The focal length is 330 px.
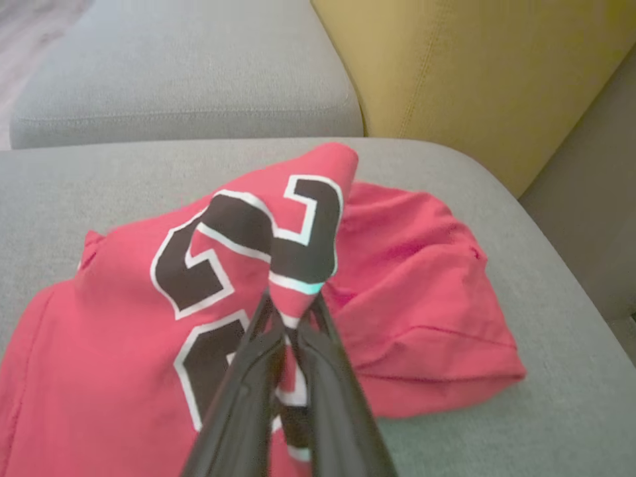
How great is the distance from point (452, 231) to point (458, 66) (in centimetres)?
28.6

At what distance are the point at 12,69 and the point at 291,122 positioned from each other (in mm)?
1502

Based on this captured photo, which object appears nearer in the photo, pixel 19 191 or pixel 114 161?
pixel 19 191

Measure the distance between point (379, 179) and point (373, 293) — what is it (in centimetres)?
18.2

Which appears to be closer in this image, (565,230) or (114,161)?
(114,161)

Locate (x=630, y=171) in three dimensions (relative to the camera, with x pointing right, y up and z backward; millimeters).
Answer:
(441, 95, -491)

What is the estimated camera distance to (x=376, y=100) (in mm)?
535

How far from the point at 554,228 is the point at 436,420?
1.877 ft

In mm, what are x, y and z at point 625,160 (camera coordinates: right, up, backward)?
(433, 110, -492)

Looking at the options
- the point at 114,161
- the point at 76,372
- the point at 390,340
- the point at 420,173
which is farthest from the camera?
the point at 420,173

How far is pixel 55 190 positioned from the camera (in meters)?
0.273

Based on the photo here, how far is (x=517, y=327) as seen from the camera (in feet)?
0.815

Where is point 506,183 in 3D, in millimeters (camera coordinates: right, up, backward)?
(323, 94, -598)

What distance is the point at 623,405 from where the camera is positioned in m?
0.216

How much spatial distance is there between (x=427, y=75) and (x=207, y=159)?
31.1 cm

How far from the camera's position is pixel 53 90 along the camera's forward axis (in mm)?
455

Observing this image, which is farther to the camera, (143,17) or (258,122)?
(143,17)

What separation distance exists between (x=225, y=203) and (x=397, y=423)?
0.163 m

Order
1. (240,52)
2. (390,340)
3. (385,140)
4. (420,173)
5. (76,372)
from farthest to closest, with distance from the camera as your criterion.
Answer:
1. (240,52)
2. (385,140)
3. (420,173)
4. (390,340)
5. (76,372)

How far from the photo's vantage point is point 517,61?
0.433m

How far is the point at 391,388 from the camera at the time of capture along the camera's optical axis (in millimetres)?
180

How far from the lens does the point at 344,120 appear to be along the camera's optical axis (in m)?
0.539

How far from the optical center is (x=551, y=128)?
1.706ft
